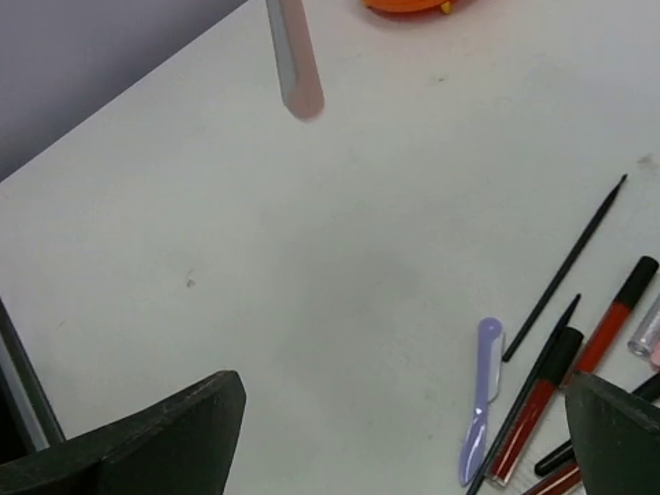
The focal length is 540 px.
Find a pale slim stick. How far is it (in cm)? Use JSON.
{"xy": [292, 55], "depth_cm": 19.5}
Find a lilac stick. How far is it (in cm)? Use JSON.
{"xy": [481, 399], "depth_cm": 32.5}
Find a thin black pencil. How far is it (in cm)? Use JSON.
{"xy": [567, 264], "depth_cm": 35.6}
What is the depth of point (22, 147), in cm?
57.3
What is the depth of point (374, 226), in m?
0.411
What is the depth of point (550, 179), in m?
0.393
